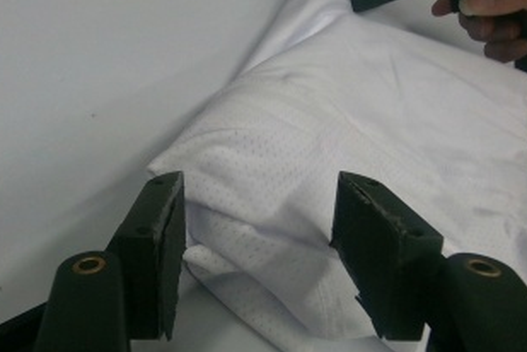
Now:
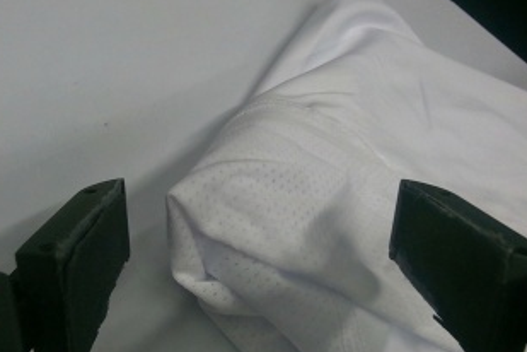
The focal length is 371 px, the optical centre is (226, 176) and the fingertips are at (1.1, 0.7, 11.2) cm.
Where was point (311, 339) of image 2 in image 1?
[292, 290]
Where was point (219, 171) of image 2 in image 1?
[193, 143]
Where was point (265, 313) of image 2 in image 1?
[247, 269]
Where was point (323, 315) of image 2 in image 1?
[299, 265]
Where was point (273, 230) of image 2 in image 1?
[244, 190]
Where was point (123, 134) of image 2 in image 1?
[110, 124]
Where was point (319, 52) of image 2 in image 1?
[295, 35]
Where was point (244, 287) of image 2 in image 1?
[225, 246]
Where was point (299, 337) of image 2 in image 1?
[283, 292]
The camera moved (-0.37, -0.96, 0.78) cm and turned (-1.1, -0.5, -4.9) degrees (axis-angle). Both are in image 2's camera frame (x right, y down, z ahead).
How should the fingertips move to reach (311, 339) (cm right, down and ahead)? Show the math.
In image 1: (292, 290)
Lens distortion: small
With the camera's turn undone = (292, 290) rotated by (1.1, 0.5, 4.9) degrees = (285, 288)
Parallax in y = 288 − 339 = -51 px
Pixels from centre = 288 − 176 = 112 px
Depth = (focal length × move down − pixels from centre × move ahead) ÷ parallax = (371 × (-0.96) − 112 × 0.78) ÷ (-51) = (-356.16 − 87.36) ÷ (-51) = -443.52 ÷ (-51) = 8.7 cm
Right of the camera = (x − centre x) × depth ÷ focal length = (311 − 226) × 8.7 ÷ 371 = 2.0 cm
Down from the camera = (y − centre y) × depth ÷ focal length = (339 − 176) × 8.7 ÷ 371 = 3.8 cm
Offset = (right, down, depth) − fingertips = (2.0, 3.8, 8.7) − (1.1, 0.7, 11.2) = (0.9, 3.1, -2.5) cm
Between the fingers? no
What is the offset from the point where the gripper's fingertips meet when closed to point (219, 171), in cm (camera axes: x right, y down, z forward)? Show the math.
In image 1: (193, 143)
Lens distortion: small
With the camera's turn undone = (193, 143) rotated by (1.1, 0.5, 4.9) degrees = (199, 133)
Parallax in y = 133 − 171 = -38 px
Pixels from centre = 133 − 176 = -43 px
Depth = (focal length × move down − pixels from centre × move ahead) ÷ parallax = (371 × (-0.96) − (-43) × 0.78) ÷ (-38) = (-356.16 − (-33.54)) ÷ (-38) = -322.62 ÷ (-38) = 8.5 cm
Right of the camera = (x − centre x) × depth ÷ focal length = (219 − 226) × 8.5 ÷ 371 = -0.2 cm
Down from the camera = (y − centre y) × depth ÷ focal length = (171 − 176) × 8.5 ÷ 371 = -0.1 cm
Offset = (right, down, depth) − fingertips = (-0.2, -0.1, 8.5) − (1.1, 0.7, 11.2) = (-1.3, -0.8, -2.7) cm
Between the fingers? maybe
